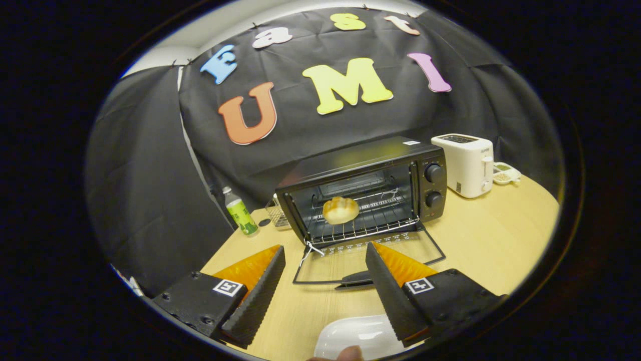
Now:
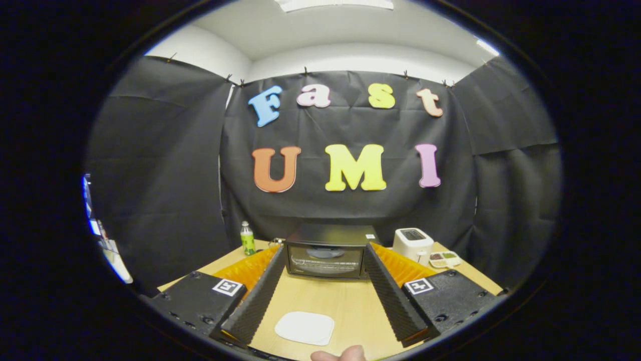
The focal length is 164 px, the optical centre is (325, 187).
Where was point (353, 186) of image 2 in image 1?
[353, 102]
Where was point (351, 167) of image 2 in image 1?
[342, 83]
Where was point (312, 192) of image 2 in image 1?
[303, 122]
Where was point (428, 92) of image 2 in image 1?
[396, 18]
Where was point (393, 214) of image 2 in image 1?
[415, 125]
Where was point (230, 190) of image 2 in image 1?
[208, 161]
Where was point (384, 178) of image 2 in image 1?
[387, 86]
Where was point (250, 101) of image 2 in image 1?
[202, 68]
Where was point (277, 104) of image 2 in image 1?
[232, 57]
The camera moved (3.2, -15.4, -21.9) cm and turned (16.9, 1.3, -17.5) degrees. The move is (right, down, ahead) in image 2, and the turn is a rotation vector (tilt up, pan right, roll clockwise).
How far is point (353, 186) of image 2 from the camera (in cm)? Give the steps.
Match in image 1: (353, 102)
Lens distortion: too large to triangulate
Depth by eye: about 90.2 cm
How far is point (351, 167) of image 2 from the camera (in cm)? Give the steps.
Match in image 1: (342, 83)
Lens distortion: too large to triangulate
Depth by eye: about 91.9 cm
